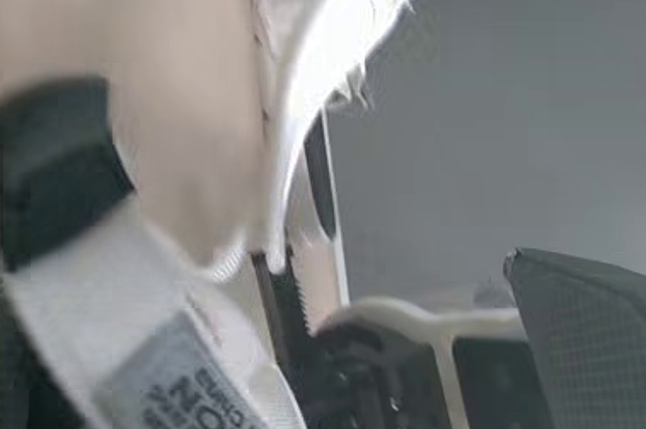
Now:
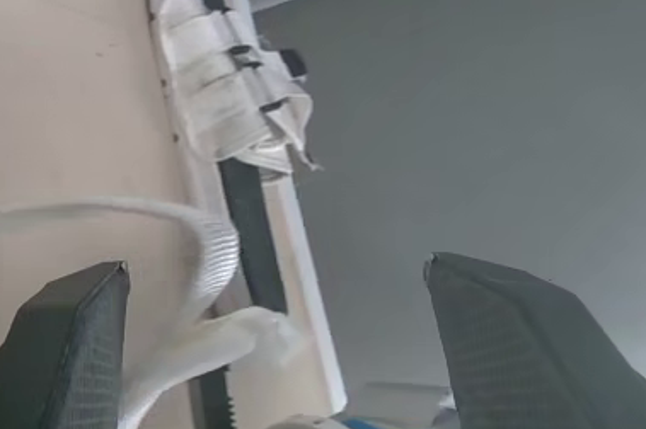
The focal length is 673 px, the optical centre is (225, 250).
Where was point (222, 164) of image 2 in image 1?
hidden
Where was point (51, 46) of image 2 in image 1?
out of view
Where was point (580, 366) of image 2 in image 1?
on the gripper
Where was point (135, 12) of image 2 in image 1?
out of view
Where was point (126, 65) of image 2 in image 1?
out of view
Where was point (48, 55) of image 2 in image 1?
out of view
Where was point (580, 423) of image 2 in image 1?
on the gripper
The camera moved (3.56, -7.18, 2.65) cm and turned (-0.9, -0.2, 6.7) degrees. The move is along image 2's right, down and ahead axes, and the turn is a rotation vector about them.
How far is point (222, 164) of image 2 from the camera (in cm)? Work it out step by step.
In image 1: hidden, so can't triangulate
Estimated depth: about 40.3 cm
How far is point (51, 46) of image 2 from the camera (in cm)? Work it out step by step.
In image 1: out of view, so can't triangulate
Estimated depth: about 29.9 cm
